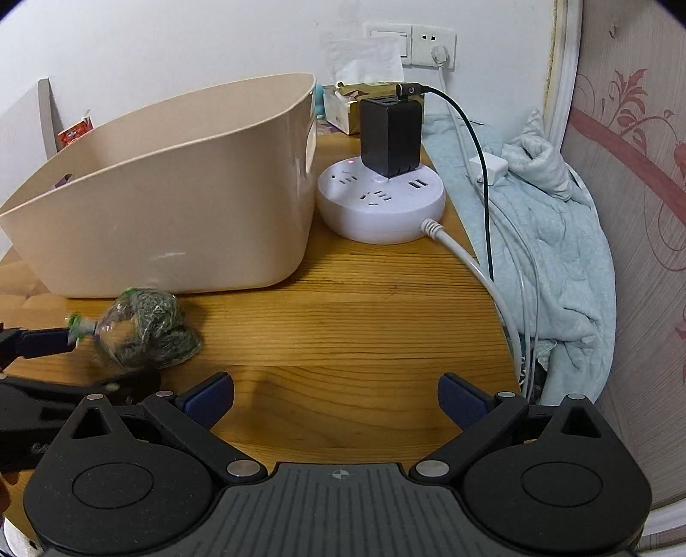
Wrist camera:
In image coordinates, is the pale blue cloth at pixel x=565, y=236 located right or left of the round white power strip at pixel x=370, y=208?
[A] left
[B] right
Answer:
B
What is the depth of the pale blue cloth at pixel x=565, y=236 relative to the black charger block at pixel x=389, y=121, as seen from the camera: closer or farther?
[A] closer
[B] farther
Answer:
B
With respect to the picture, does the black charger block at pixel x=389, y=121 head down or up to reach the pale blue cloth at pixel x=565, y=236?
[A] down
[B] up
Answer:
A
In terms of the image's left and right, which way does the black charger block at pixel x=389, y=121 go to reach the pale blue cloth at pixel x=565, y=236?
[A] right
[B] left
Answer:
A
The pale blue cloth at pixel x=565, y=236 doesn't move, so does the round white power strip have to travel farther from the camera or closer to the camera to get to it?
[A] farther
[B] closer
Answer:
A
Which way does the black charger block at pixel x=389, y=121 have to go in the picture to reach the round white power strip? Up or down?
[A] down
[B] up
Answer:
A
